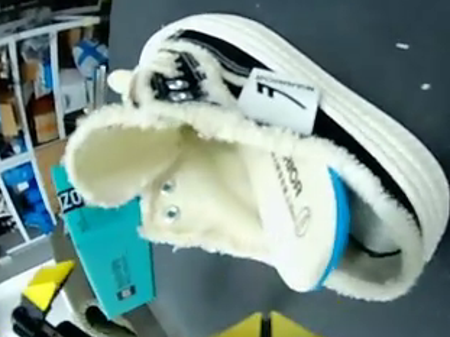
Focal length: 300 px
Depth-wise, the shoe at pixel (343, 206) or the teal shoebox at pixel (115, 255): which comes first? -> shoe
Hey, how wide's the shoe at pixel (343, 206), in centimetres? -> 11.8
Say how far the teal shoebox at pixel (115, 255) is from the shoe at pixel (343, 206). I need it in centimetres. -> 52.8
